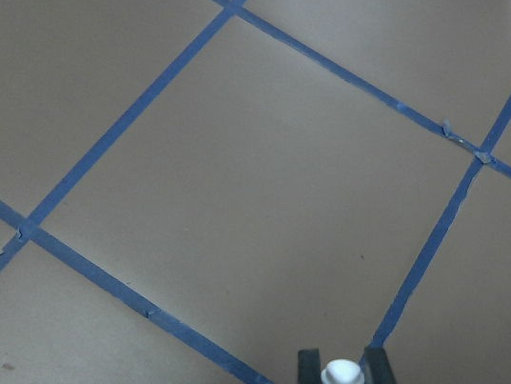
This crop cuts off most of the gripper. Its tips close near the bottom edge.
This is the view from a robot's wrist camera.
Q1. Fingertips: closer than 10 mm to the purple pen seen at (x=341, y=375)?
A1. No

